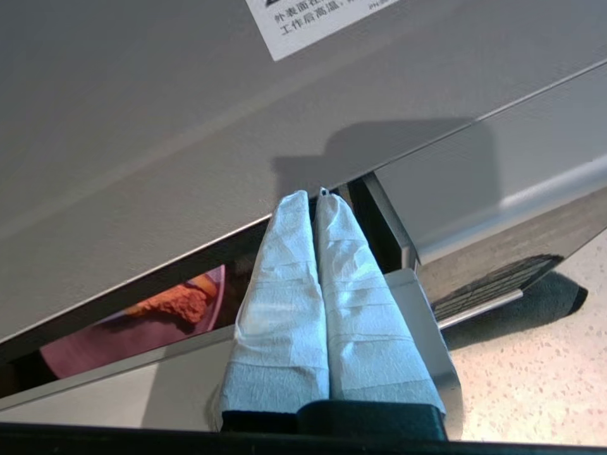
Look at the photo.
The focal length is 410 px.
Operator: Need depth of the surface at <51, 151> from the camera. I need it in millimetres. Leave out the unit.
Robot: 146
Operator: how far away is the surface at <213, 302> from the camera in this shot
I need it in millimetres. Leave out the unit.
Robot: 356
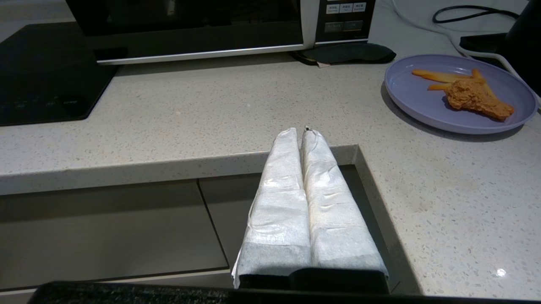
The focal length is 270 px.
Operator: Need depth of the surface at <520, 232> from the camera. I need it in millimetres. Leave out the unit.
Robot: 262
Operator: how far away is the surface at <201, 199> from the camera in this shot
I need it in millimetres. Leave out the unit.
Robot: 403
